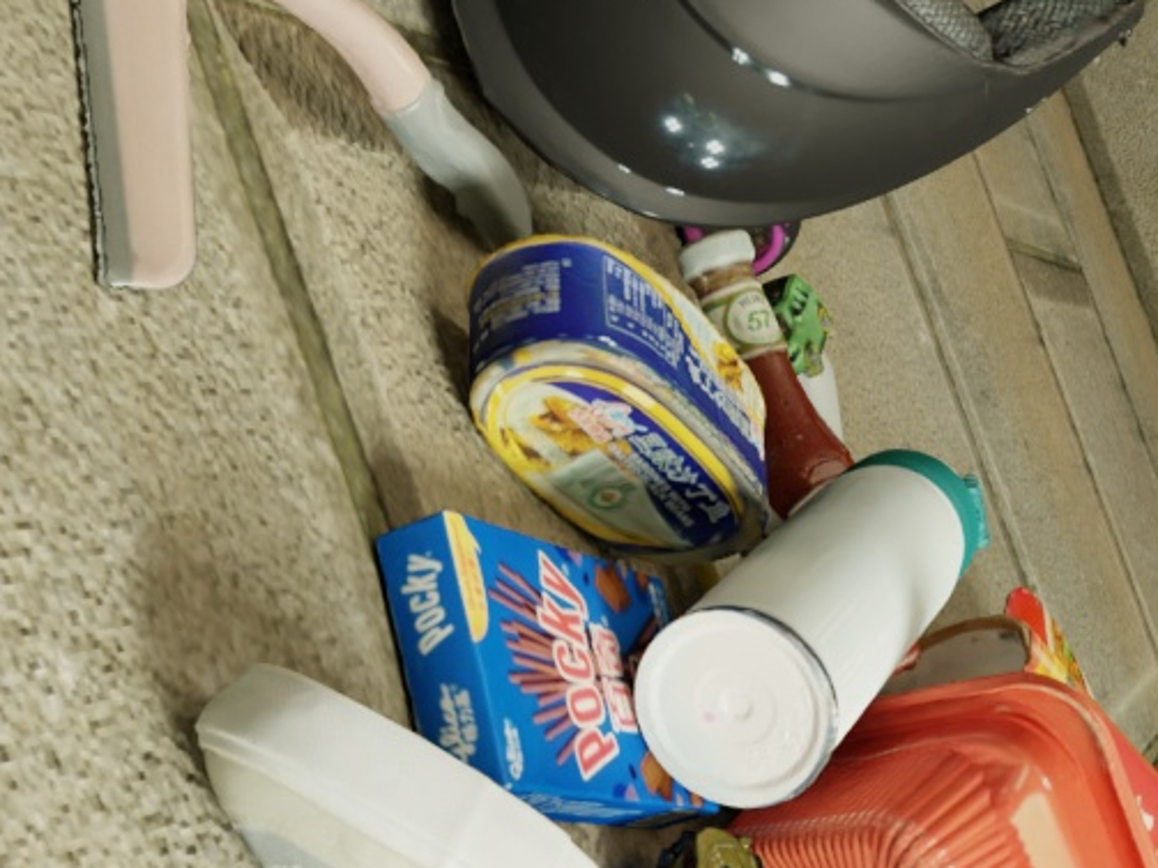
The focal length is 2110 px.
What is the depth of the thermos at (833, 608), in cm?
75.6
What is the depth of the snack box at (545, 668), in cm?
66.4
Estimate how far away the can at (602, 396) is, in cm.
73.1
